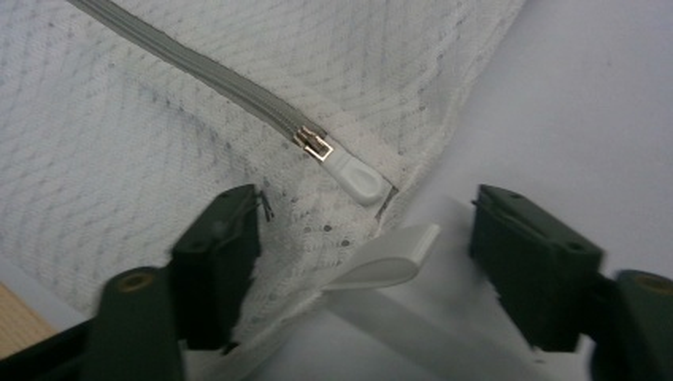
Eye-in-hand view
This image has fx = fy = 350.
Tell me the distance between the fabric at pixel [127, 143] and the little metal zipper slider at pixel [356, 177]. Answer in mm. Leave out the unit.
74
the depth at the little metal zipper slider at pixel [356, 177]? Answer in mm. Leave out the unit.
95
In the real world, how long is the little metal zipper slider at pixel [356, 177]? Answer in mm. Leave out the unit.
30
Estimate how far from the lens the fabric at pixel [127, 143] is. Answer in mm. Leave out the unit.
109
